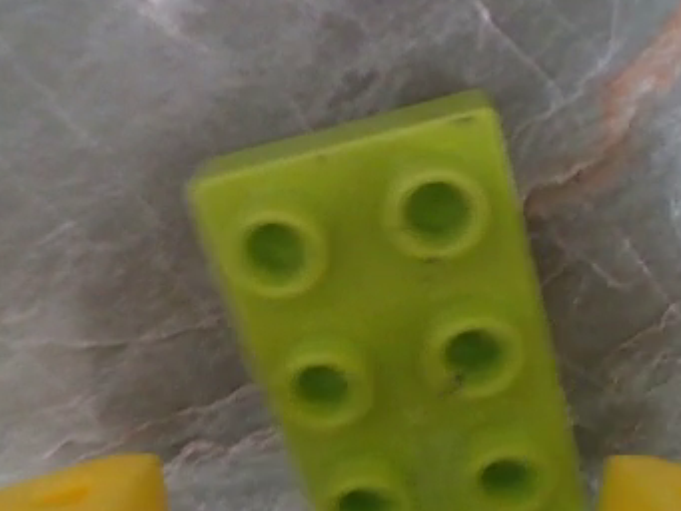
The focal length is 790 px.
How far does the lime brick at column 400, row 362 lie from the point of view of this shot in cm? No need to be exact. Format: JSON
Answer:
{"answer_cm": 8}
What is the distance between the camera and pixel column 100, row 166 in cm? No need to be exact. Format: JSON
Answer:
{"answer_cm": 9}
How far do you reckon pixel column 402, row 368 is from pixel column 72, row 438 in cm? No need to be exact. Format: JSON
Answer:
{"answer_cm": 5}
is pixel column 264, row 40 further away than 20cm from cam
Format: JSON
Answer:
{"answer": false}
